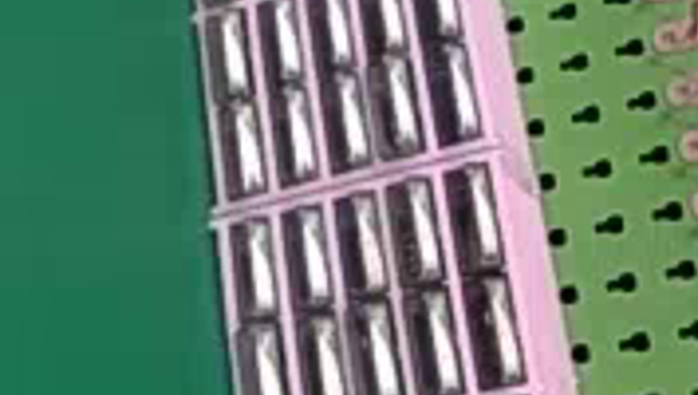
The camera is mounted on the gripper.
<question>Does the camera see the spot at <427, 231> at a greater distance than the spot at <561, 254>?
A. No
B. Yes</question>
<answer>A</answer>
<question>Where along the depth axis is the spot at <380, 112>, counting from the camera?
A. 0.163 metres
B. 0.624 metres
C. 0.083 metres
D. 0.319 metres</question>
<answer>B</answer>
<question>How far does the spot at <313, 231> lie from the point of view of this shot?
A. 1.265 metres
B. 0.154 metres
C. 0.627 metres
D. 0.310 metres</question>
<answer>C</answer>
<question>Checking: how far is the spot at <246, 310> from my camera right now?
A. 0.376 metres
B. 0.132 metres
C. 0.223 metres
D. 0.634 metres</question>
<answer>D</answer>
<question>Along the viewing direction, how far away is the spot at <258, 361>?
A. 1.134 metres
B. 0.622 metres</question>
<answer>B</answer>
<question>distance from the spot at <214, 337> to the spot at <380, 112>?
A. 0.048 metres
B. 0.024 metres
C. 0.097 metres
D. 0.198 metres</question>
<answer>D</answer>
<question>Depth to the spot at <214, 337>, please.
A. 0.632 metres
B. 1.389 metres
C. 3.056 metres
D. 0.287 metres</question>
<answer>A</answer>
